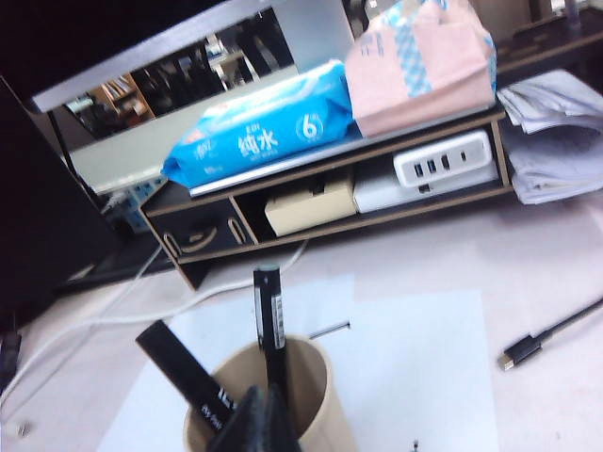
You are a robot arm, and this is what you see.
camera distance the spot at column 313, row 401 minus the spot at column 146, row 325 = -247 mm.
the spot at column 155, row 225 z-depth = 459 mm.
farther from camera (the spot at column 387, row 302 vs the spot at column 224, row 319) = The spot at column 224, row 319.
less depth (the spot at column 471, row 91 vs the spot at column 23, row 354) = The spot at column 471, row 91.
